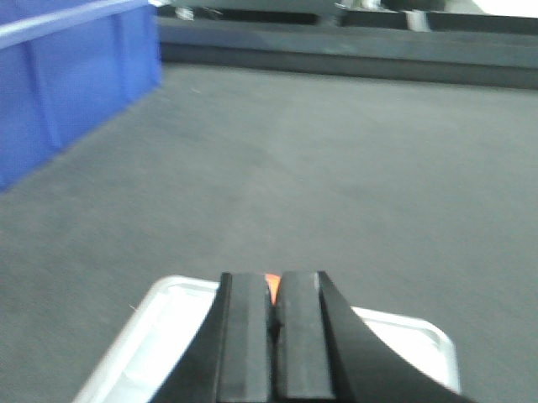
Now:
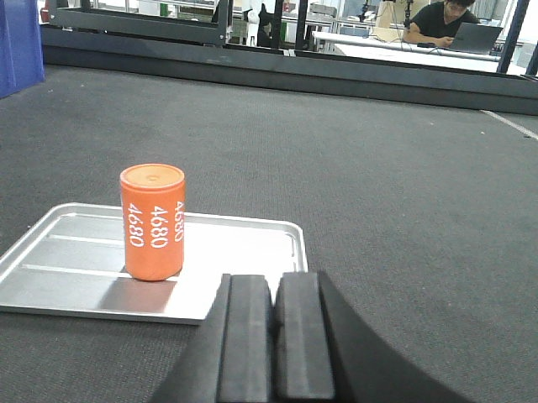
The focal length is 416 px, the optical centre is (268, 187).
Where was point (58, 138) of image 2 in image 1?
[169, 168]
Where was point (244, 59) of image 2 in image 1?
[368, 46]
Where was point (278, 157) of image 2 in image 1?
[410, 195]
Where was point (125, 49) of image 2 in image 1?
[239, 42]
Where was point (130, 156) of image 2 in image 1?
[240, 195]
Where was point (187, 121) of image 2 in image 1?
[302, 137]
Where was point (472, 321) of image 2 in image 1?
out of view
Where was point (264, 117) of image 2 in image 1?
[391, 128]
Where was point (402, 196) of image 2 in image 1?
out of view
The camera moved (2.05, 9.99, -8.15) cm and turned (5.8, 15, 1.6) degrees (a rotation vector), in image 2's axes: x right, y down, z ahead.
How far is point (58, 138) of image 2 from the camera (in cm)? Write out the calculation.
In image 1: (169, 168)
Lens distortion: small
Without the rotation = (169, 168) rotated by (-5.8, -15, -1.6) degrees = (43, 215)
Disparity in y = 215 − 138 = 77 px
Pixels from centre = 215 − 187 = 28 px
Depth = (focal length × move down − pixels from centre × move ahead) / disparity = (416 × 9.99 − 28 × (-8.15)) / 77 = (4155.84 − (-228.2)) / 77 = 4384.04 / 77 = 56.9 cm
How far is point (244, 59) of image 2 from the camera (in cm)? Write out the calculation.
In image 1: (368, 46)
Lens distortion: small
Without the rotation = (368, 46) rotated by (-5.8, -15, -1.6) degrees = (253, 94)
Disparity in y = 94 − 59 = 35 px
Pixels from centre = 94 − 187 = -93 px
Depth = (focal length × move down − pixels from centre × move ahead) / disparity = (416 × 9.99 − (-93) × (-8.15)) / 35 = (4155.84 − 757.95) / 35 = 3397.89 / 35 = 97.1 cm
